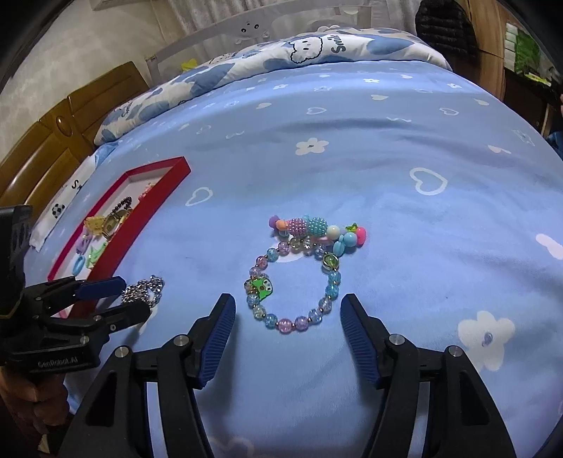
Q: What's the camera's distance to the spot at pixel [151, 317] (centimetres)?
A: 14.5 centimetres or so.
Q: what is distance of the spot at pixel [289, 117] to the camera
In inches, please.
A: 12.9 inches from the camera.
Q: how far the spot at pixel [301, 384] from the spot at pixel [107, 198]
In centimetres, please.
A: Looks like 47.0 centimetres.
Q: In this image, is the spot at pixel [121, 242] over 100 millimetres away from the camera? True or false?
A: true
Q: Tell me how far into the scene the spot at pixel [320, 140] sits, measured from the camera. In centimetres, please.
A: Around 25.3 centimetres.
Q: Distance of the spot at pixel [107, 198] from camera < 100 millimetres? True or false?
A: false
